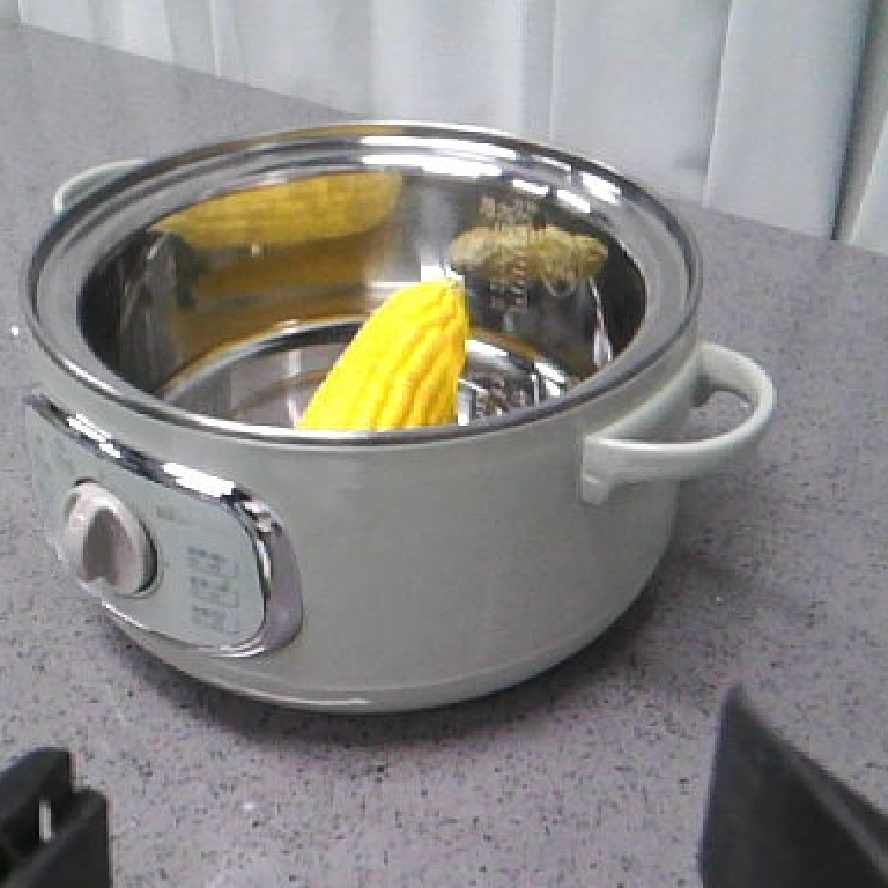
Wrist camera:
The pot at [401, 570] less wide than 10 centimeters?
no
